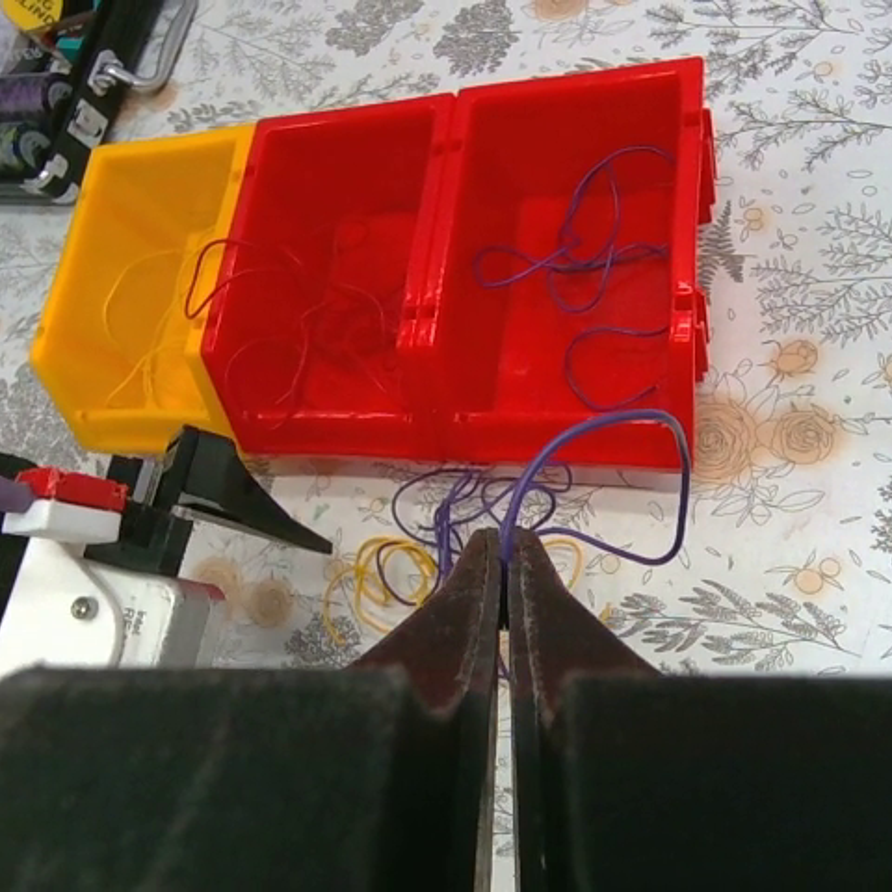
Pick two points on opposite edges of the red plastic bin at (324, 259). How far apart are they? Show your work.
Actual size: about 18.1 cm
Edges: (318, 455), (332, 111)
Size in pixels = sqrt((332 - 318)^2 + (455 - 111)^2) = 344 px
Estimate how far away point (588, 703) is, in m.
0.034
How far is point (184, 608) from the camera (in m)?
0.181
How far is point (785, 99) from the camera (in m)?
0.391
